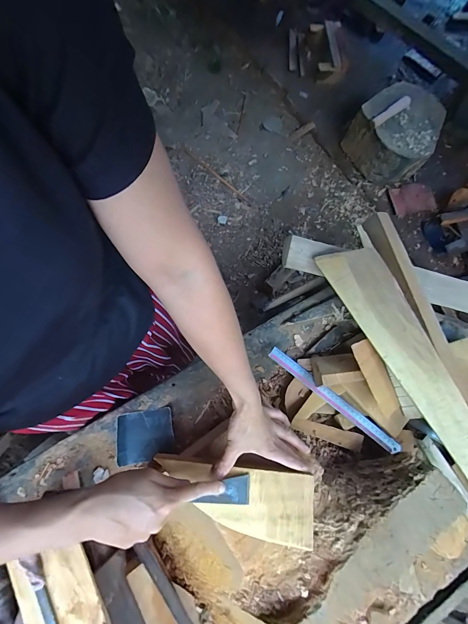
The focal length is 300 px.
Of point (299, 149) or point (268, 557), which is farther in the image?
point (299, 149)

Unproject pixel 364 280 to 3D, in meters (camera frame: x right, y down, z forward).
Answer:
(0.282, -0.069, 0.637)

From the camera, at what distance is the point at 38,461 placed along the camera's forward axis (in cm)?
60.5

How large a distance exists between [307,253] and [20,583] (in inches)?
31.61

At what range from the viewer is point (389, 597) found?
0.571 m

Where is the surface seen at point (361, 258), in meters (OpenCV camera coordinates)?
(0.275, -0.116, 0.638)

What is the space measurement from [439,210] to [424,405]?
125.1 centimetres

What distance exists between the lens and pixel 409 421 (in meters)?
0.627

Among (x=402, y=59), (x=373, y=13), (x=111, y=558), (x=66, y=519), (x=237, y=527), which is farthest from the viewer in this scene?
(x=402, y=59)

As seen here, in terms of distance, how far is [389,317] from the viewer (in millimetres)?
609

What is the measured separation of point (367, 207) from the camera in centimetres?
145.9

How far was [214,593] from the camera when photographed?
19.89 inches

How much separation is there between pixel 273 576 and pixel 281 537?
9.9 centimetres

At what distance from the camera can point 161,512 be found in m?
0.347

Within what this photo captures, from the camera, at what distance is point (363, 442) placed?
61.0cm

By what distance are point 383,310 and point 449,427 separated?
24.0cm

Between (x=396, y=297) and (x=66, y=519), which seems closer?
(x=66, y=519)

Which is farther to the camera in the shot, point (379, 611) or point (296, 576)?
point (379, 611)

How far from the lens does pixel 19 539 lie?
0.281 m

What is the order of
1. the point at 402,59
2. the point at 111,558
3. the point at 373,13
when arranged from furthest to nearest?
1. the point at 402,59
2. the point at 373,13
3. the point at 111,558

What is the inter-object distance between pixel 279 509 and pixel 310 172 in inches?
59.95

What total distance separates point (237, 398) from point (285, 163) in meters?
1.465

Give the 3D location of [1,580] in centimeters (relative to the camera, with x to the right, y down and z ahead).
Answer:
(-39.6, 45.8, 50.4)
